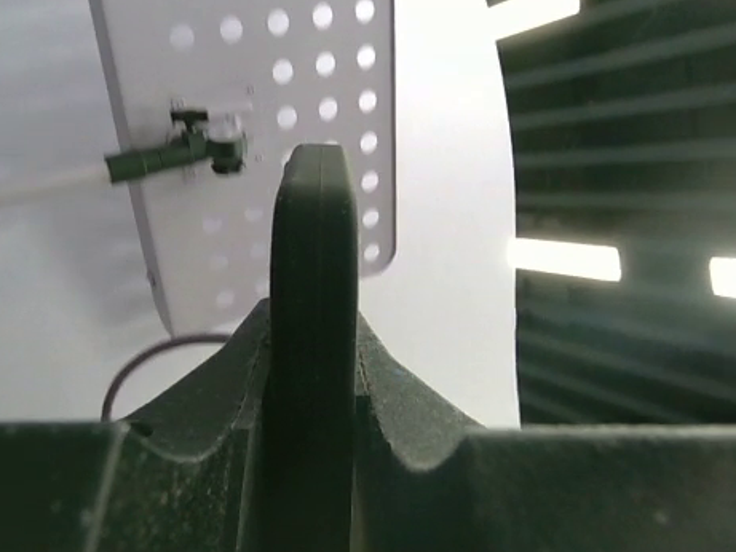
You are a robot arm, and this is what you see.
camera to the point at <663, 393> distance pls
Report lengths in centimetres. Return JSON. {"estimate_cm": 237.9}
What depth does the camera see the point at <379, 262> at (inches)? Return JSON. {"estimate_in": 28.0}
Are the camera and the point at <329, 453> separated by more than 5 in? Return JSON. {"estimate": false}
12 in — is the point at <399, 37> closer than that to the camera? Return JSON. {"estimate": false}
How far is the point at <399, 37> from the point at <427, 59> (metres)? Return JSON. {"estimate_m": 0.047}
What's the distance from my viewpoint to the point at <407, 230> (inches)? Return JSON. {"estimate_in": 32.2}
